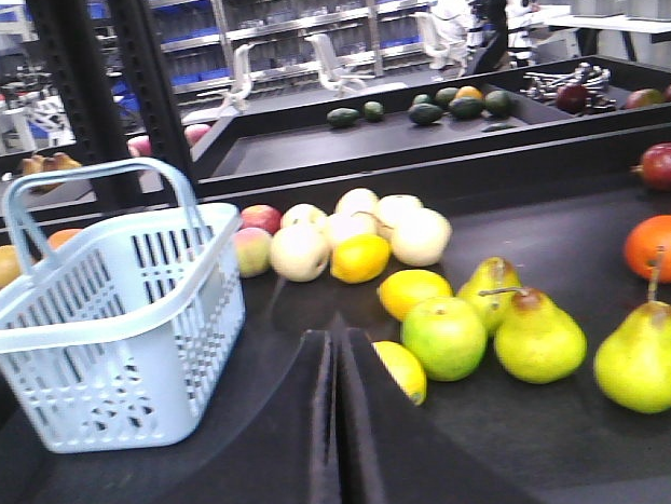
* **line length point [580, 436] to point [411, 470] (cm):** 43.8
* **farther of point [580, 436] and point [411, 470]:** point [580, 436]
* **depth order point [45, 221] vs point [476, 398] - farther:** point [45, 221]
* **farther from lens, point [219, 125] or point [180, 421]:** point [219, 125]
